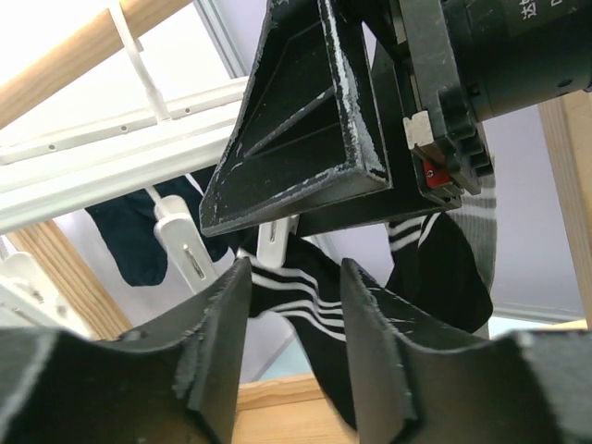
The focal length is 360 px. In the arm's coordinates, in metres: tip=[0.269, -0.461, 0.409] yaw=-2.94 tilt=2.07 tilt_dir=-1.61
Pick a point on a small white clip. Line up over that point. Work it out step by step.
Small white clip: at (272, 240)
Going straight down, the gripper lands at: (294, 267)
Gap right in the image ~ -0.006 m
Gap up in the image ~ 0.011 m
Image right, in the arm's axes = (cos(yaw), sin(yaw)) = (cos(-2.94), sin(-2.94)) = (-0.980, -0.200)
Image up, in the arm's axes = (-sin(yaw), cos(yaw)) = (0.200, -0.980)
Move = gap right * image right + gap up * image up = -0.006 * (-0.980, -0.200) + 0.011 * (0.200, -0.980) = (0.008, -0.010) m
Target = tip + move = (0.269, -0.461) + (0.008, -0.010) = (0.277, -0.471) m
Distance to move = sqrt(0.008**2 + (-0.010)**2) = 0.013 m
Lined up before moving (within 0.02 m)? 0.013 < 0.02, so yes
